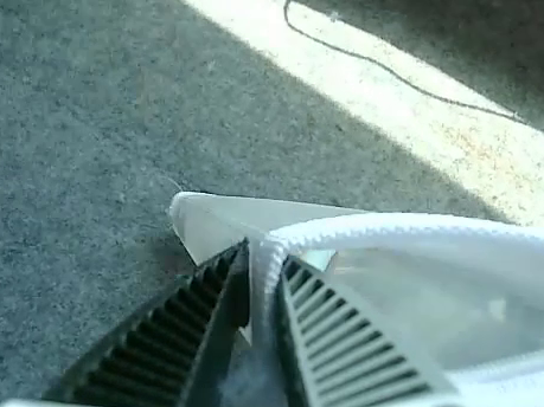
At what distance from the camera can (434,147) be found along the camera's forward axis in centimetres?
36.6

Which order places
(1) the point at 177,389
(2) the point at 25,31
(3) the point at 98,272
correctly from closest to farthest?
1. (1) the point at 177,389
2. (3) the point at 98,272
3. (2) the point at 25,31

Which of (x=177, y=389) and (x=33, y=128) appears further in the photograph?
(x=33, y=128)

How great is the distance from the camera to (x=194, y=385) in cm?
9.3

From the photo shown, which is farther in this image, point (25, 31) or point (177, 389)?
point (25, 31)

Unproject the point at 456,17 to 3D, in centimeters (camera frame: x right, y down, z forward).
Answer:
(14.1, -14.3, 40.6)

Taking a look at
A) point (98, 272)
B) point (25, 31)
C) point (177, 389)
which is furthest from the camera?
point (25, 31)

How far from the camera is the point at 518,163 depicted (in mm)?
369

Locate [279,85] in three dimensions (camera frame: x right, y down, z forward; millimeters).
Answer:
(5, -82, 369)

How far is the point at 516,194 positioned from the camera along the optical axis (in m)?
0.36

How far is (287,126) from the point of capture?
0.36 metres

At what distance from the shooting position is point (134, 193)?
0.33 m

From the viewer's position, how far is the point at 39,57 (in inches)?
13.97

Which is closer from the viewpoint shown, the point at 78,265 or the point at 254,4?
the point at 78,265

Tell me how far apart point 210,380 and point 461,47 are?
0.36 metres

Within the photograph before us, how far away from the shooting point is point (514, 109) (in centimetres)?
38.4

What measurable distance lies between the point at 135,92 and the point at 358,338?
29.5 centimetres

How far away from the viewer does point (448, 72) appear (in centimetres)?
38.8

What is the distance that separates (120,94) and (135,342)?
282 millimetres

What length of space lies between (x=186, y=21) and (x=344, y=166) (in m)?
0.15

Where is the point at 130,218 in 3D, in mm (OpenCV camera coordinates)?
(-86, 9, 325)

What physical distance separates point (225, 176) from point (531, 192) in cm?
20.5

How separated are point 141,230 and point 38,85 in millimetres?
122
